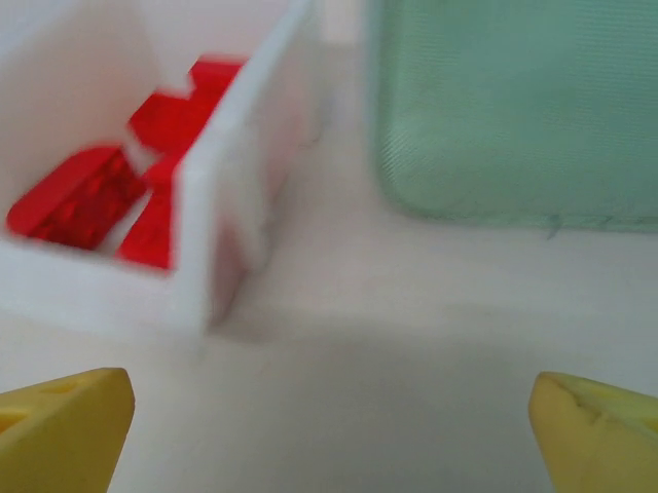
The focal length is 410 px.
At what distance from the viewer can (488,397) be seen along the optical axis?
147 millimetres

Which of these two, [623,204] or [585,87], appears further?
[623,204]

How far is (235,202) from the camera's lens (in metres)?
0.134

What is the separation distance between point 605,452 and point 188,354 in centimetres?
14.0

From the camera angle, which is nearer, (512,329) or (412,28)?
(412,28)

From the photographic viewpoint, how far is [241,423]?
0.480ft

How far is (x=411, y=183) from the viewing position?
17.1cm

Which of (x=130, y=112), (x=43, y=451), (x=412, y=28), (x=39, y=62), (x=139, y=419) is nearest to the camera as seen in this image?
(x=43, y=451)

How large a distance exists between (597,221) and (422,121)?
0.314ft

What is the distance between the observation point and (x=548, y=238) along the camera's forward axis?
18.6 cm

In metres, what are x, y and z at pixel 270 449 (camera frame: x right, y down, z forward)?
(-0.020, 0.071, 0.141)

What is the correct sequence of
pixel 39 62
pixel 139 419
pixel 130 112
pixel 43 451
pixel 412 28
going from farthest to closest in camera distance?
pixel 130 112
pixel 39 62
pixel 139 419
pixel 412 28
pixel 43 451

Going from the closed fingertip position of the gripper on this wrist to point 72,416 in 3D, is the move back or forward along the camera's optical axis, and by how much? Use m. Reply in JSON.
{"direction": "back", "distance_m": 0.020}

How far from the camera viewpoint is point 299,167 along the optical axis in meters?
0.223

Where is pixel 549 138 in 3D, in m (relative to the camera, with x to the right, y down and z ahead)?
(0.080, -0.039, 0.145)

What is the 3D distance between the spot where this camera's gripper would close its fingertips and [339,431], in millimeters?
59

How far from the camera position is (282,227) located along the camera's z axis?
0.651 ft

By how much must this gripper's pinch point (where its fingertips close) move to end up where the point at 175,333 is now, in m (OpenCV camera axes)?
(-0.050, -0.006, 0.036)

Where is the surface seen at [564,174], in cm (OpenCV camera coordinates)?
(9.3, -2.8, 15.7)

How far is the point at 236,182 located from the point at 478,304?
0.363 feet

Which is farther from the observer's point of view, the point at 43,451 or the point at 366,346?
the point at 366,346

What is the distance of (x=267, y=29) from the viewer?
215 millimetres

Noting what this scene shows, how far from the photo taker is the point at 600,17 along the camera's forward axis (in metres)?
0.112

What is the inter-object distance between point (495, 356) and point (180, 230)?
0.124 metres

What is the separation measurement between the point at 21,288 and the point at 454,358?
16.1 cm

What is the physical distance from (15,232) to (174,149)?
8.1 cm

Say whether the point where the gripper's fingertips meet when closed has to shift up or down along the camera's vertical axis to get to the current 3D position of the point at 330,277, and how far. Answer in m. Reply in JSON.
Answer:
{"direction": "up", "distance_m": 0.020}
